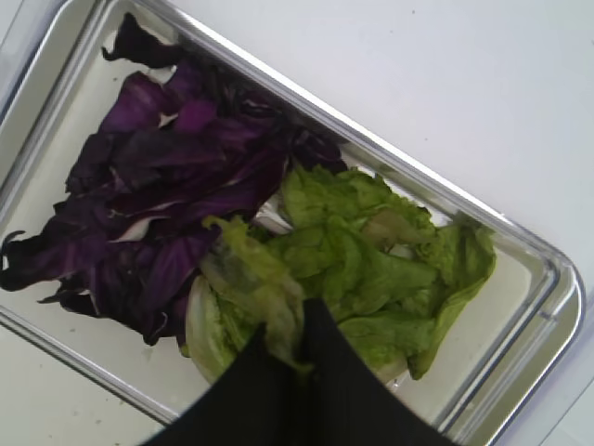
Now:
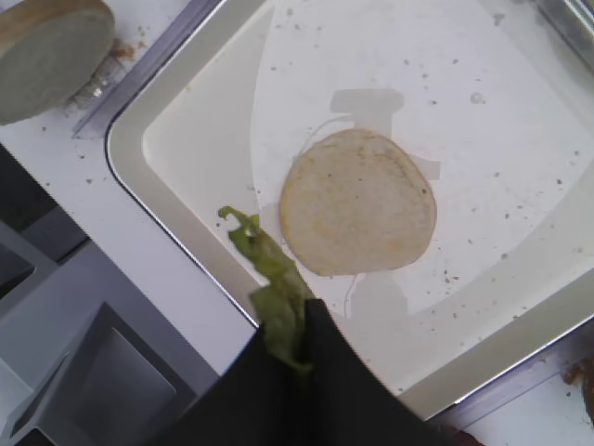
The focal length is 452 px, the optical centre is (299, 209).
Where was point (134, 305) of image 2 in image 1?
out of view
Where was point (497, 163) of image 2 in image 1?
out of view
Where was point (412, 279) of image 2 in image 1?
out of view
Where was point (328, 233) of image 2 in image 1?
out of view
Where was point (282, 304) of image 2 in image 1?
on the gripper
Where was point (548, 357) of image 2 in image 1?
out of view
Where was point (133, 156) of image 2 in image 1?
out of view
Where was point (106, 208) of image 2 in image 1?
out of view
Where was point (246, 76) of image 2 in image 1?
out of view
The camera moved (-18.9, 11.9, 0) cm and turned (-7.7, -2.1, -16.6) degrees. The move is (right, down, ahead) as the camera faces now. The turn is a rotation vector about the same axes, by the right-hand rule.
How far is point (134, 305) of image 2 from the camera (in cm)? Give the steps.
Same point in image 1: out of view, so can't triangulate
Estimated depth ≈ 56.2 cm
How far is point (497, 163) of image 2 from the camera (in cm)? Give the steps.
Same point in image 1: out of view, so can't triangulate
Estimated depth ≈ 25.7 cm
